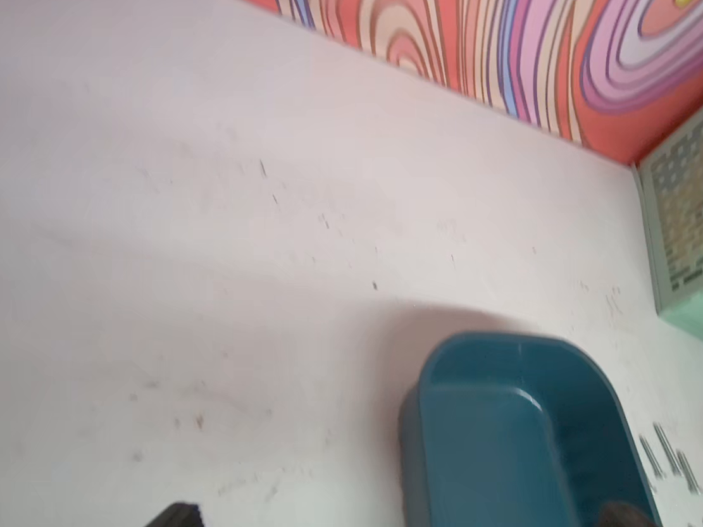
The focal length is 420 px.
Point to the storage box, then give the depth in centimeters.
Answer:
(499, 506), 28.2 centimeters

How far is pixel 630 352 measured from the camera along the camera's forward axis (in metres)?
0.399

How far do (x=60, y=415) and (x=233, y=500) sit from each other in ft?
0.334

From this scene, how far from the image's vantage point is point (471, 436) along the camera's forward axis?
0.302 m

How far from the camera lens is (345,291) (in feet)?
1.098

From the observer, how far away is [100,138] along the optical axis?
341 mm

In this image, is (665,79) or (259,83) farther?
(665,79)

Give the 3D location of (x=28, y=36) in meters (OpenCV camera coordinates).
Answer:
(-0.248, -0.164, 0.369)

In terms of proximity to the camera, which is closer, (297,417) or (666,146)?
(297,417)

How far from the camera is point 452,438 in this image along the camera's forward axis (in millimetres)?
297

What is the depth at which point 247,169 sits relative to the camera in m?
0.367

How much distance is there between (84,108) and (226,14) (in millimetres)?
187

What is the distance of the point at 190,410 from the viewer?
26.1cm

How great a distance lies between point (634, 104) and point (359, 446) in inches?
22.38

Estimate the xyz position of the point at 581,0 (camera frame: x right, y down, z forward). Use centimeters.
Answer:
(27.0, -28.5, 48.2)

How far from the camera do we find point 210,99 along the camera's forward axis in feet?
1.298

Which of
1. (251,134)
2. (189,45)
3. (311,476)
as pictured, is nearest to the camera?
(311,476)

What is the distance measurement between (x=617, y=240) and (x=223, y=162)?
1.476ft
